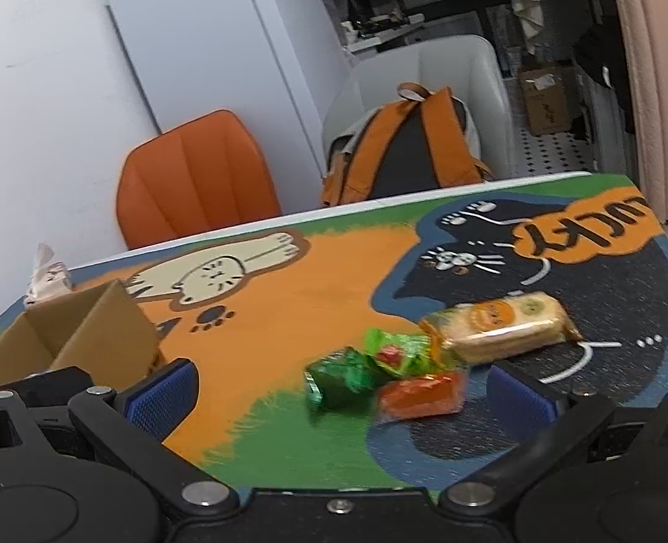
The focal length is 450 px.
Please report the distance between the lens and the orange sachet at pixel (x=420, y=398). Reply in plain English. 0.26 metres.
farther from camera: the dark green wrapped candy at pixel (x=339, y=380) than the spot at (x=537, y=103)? no
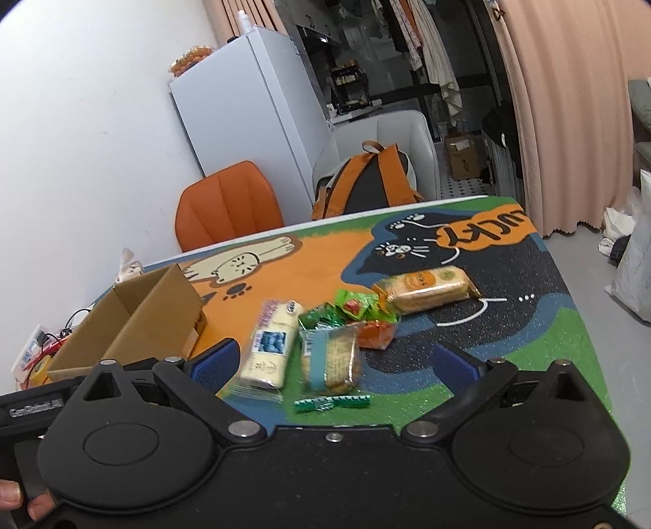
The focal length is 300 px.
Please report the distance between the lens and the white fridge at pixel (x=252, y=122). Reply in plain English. 1.15 metres.
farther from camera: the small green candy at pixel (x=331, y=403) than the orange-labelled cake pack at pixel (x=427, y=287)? no
